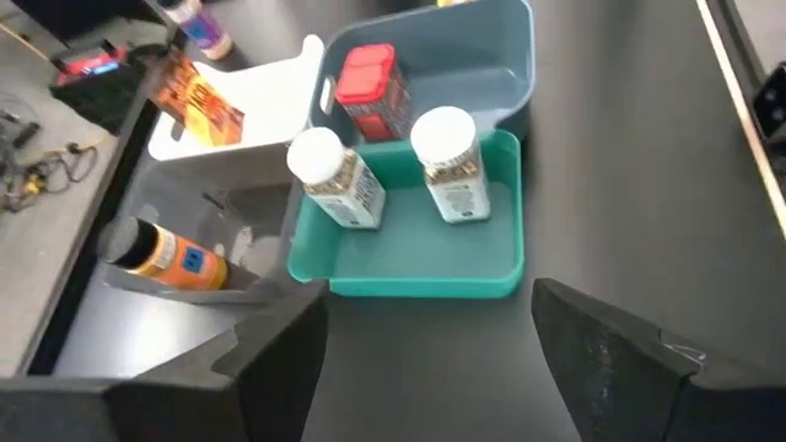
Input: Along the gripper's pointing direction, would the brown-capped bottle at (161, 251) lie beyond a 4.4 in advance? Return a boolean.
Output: true
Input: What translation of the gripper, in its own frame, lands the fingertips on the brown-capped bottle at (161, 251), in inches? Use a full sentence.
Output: The gripper should go 8.6 in left, 3.4 in down and 8.8 in forward.
